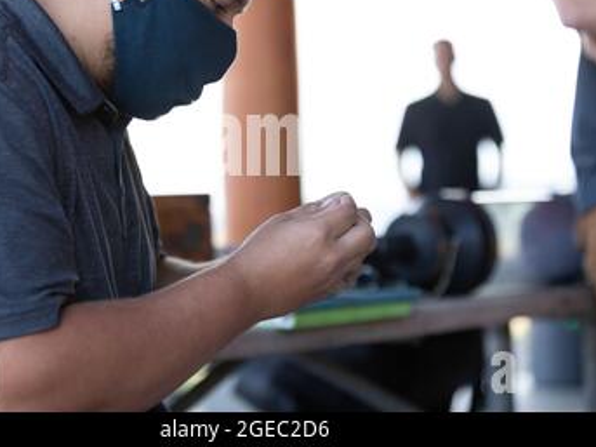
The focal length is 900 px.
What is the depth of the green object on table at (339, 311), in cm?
153.1
